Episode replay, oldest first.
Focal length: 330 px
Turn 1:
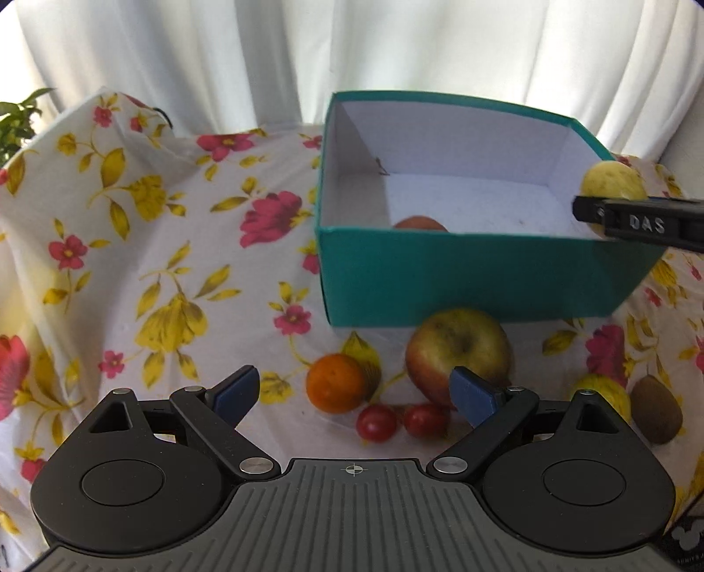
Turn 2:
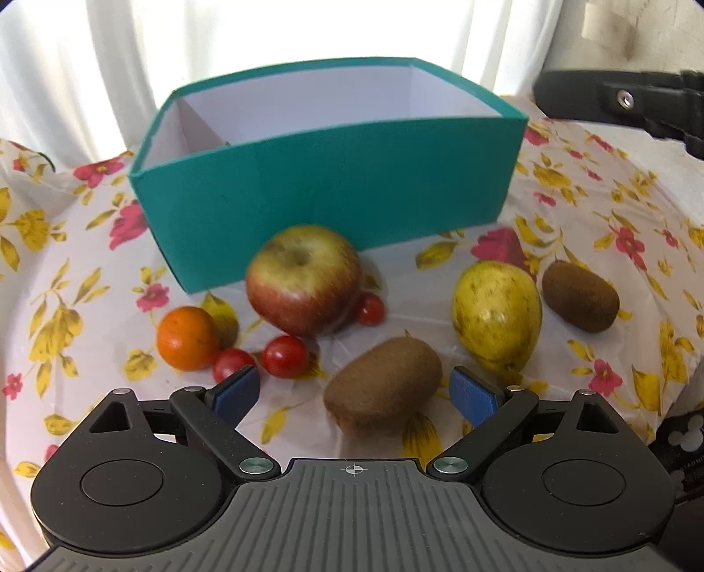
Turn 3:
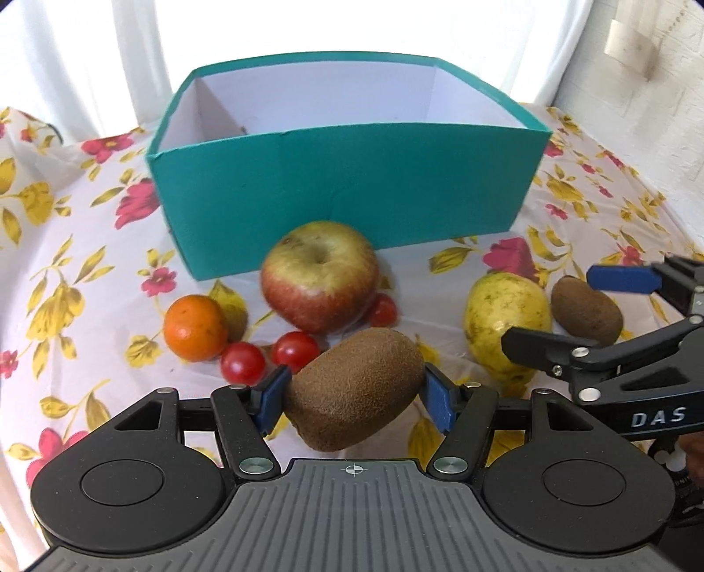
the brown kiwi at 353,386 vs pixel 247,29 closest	The brown kiwi at 353,386
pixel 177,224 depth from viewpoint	18.2 cm
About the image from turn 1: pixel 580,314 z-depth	25.0 cm
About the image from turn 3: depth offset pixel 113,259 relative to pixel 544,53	-22.0 cm
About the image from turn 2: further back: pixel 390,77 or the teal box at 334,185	Pixel 390,77
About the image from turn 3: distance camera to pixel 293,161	17.1 cm
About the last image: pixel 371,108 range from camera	35.5 cm
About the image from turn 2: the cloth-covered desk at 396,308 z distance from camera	22.5 cm
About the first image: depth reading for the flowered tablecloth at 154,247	31.8 cm
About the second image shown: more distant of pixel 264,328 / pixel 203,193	Pixel 264,328
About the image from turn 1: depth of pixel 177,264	30.3 cm
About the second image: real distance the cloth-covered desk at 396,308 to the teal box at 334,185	9.2 cm
